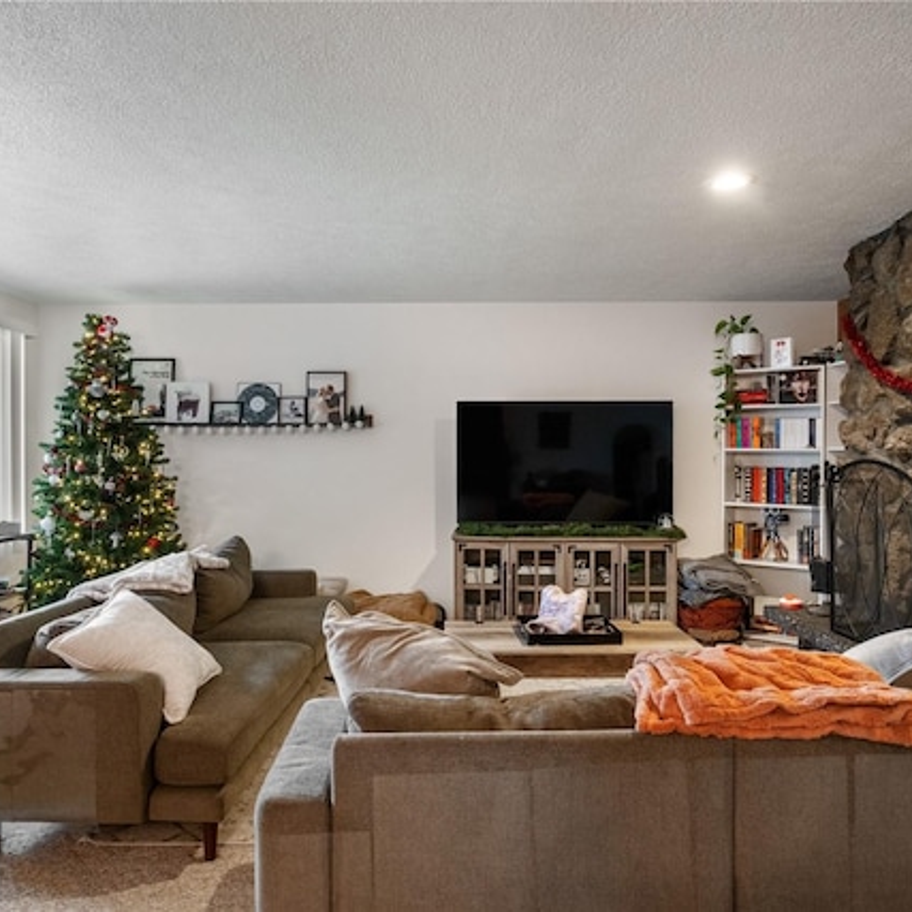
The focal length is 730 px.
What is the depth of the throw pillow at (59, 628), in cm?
253.9
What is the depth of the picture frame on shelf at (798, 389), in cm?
503.9
